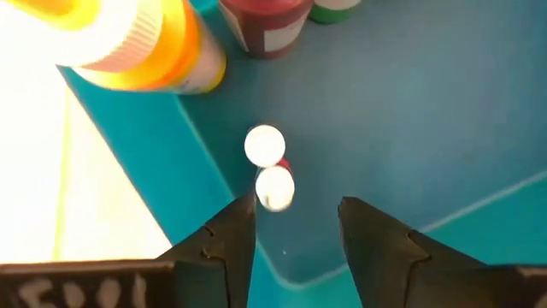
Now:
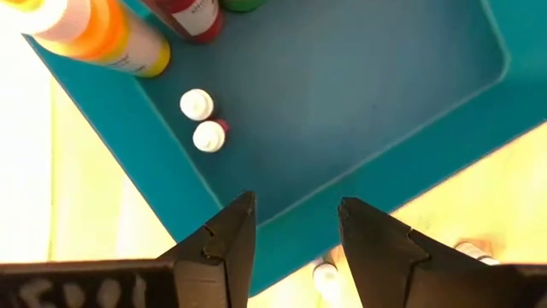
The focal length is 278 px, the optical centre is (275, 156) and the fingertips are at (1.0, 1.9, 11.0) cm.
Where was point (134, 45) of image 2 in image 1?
[200, 67]
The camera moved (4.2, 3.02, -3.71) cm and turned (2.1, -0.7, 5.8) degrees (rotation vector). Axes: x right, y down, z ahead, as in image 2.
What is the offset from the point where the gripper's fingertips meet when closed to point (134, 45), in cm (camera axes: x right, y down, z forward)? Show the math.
Match in image 1: (200, 67)
Lens distortion: small
With the camera's turn undone = (200, 67) rotated by (-2.1, 0.7, -5.8) degrees = (196, 86)
Shift in x = 196 - 134 = 62 px
Pixels from centre = 196 - 275 = -79 px
Depth = (focal length * move right - pixels from centre * move ahead) / shift = (278 * 4.2 - (-79) * (-3.71)) / 62 = (1167.6 - 293.09) / 62 = 874.51 / 62 = 14.1 cm
Right of the camera ≈ -7.3 cm
Down from the camera ≈ -5.7 cm
From the fingertips = (right, down, depth) - fingertips = (-7.3, -5.7, 14.1) - (1.0, 1.9, 11.0) = (-8.3, -7.6, 3.1) cm
Is that point where the fingertips would close? no
